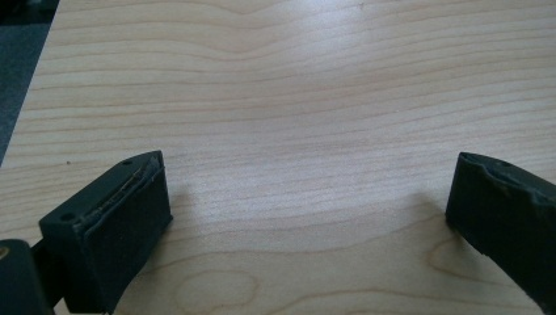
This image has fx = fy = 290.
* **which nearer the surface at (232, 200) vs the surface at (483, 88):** surface at (232, 200)
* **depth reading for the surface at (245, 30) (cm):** 16
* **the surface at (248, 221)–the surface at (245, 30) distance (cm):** 11
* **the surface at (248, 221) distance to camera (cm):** 11
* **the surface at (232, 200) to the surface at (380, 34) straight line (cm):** 12
